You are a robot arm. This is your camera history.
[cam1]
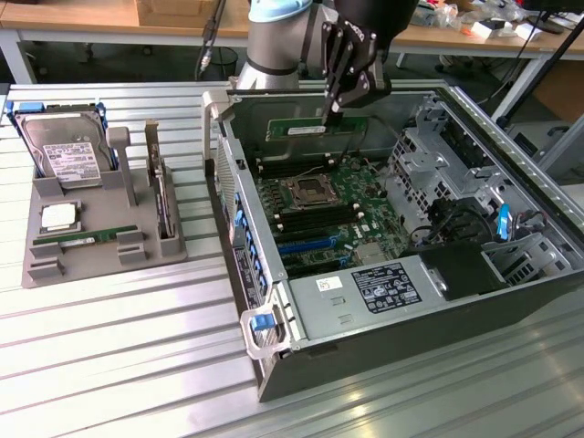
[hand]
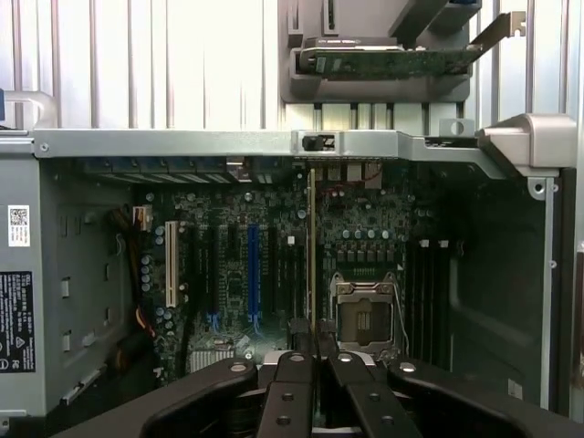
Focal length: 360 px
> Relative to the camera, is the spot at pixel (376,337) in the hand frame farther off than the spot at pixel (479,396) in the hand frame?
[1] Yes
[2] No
[1]
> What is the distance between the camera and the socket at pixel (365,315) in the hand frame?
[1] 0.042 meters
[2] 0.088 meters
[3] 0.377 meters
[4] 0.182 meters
[3]
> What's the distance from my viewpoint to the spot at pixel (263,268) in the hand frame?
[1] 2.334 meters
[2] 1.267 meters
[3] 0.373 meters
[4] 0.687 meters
[3]
